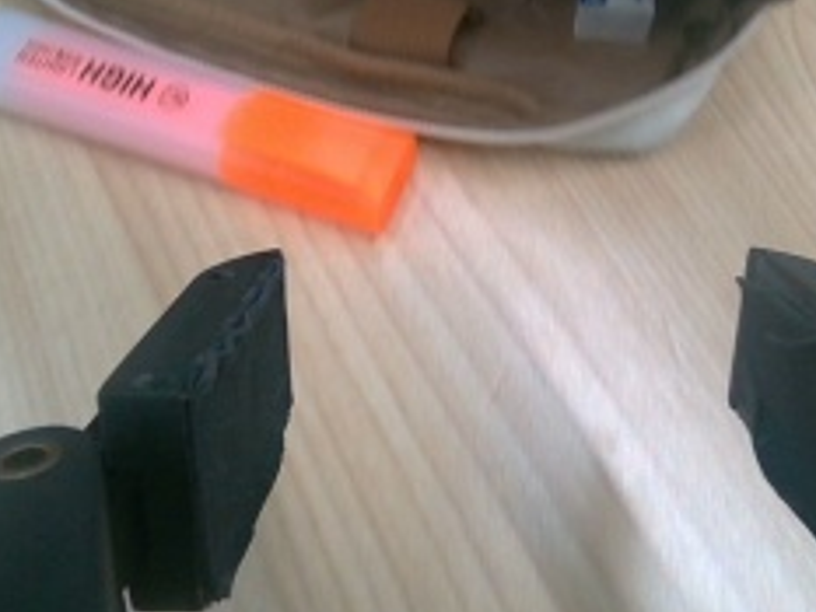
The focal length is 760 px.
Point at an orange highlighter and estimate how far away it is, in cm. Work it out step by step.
Position in the image: (180, 117)
Edges: (165, 162), (192, 71)
Size in pixels = √((192 - 165)² + (162 - 71)²) = 95 px
Actual size ≈ 2.2 cm
Distance from the camera = focal length · actual size / size in pixels = 760 · 2.2 / 95 = 17.6 cm
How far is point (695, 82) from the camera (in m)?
0.17
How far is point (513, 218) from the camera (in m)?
0.18
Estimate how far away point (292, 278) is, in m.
0.17
